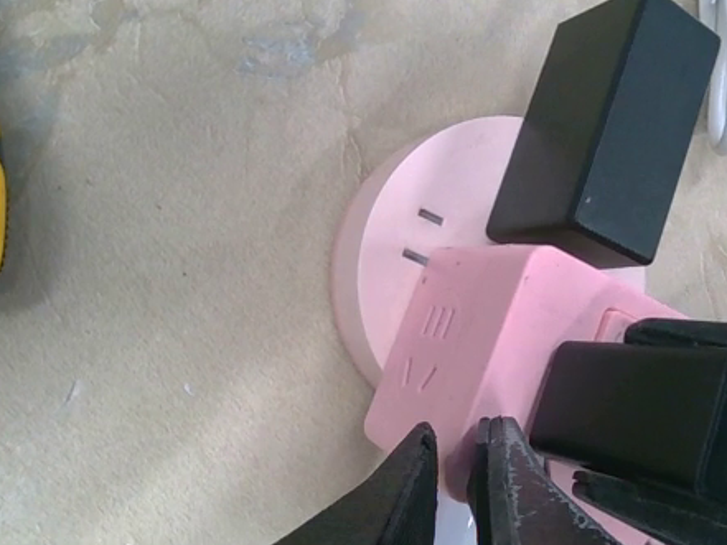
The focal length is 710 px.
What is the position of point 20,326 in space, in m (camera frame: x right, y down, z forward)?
(-0.087, 0.015, 0.203)

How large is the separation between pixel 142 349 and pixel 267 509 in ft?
0.196

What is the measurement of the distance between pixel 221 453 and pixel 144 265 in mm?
58

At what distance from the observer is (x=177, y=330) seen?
0.702ft

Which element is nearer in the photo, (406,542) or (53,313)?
(406,542)

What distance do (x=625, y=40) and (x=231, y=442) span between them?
0.157m

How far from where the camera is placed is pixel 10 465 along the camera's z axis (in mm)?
201

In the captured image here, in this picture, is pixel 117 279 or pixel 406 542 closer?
pixel 406 542

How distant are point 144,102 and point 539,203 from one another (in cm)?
11.4

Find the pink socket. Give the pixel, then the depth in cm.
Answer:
(478, 340), 15.2 cm

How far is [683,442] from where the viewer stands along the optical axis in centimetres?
10.5

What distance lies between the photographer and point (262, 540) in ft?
0.718

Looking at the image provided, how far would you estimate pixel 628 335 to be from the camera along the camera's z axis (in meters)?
0.135

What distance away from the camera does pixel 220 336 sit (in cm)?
21.7

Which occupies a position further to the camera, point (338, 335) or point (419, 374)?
point (338, 335)

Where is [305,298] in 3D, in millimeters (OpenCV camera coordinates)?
(-17, 8, 225)

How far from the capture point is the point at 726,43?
0.247 meters

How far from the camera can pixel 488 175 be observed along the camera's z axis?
209 millimetres
